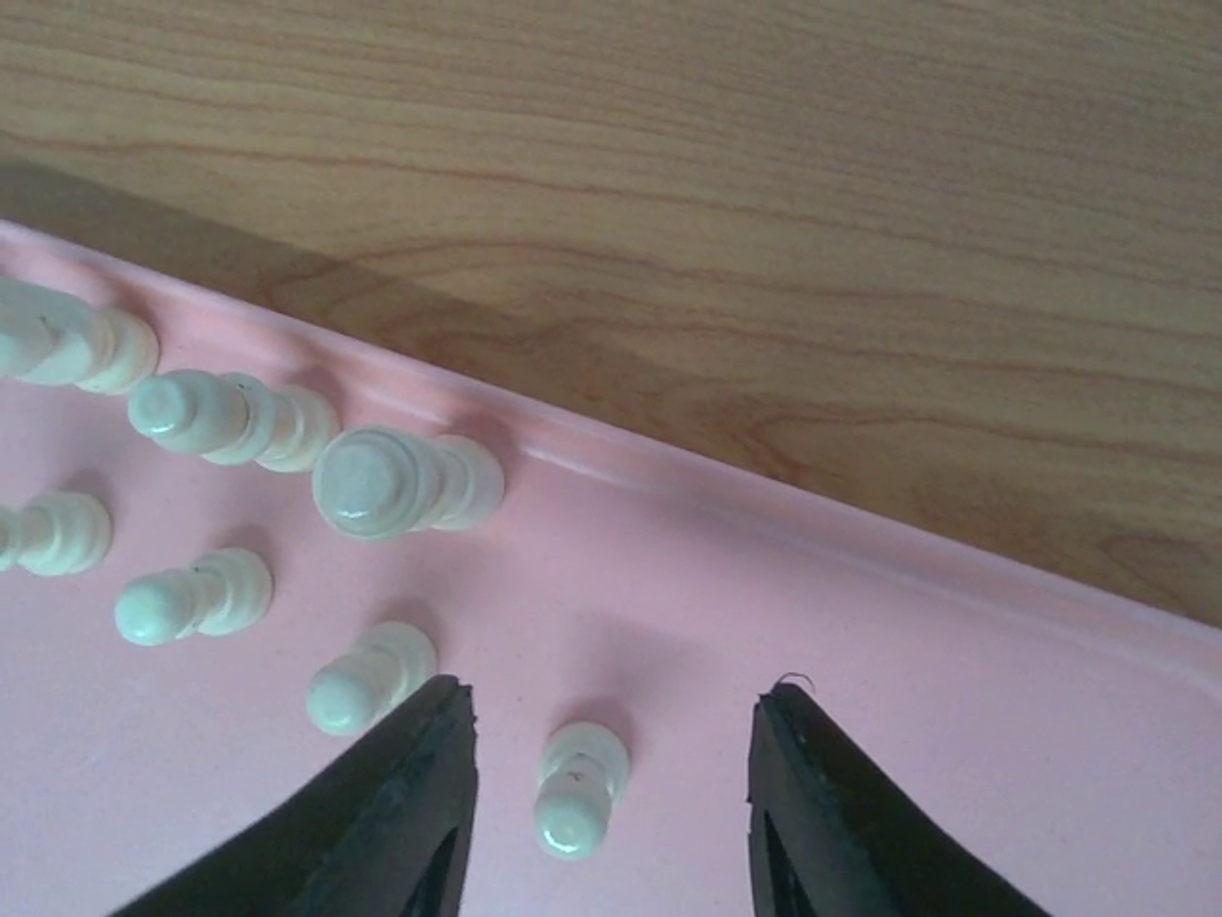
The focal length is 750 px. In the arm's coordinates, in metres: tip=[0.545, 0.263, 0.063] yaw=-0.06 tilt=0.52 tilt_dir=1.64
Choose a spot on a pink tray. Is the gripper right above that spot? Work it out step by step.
Pink tray: at (646, 581)
Spot straight below the gripper: (638, 656)
Offset right in the picture: about 0.001 m
Offset up in the picture: about 0.013 m
Picture right, in the arm's axes = (cos(yaw), sin(yaw)) = (cos(-0.06), sin(-0.06)) = (0.998, -0.060)
Picture up, in the arm's axes = (-sin(yaw), cos(yaw)) = (0.060, 0.998)
Move = offset right * picture right + offset up * picture up = 0.001 * (0.998, -0.060) + 0.013 * (0.060, 0.998) = (0.002, 0.013) m
Target = tip + move = (0.545, 0.263) + (0.002, 0.013) = (0.547, 0.276) m
Distance to move = sqrt(0.002^2 + 0.013^2) = 0.013 m
Lined up (within 0.02 m)? 0.013 < 0.02, so yes
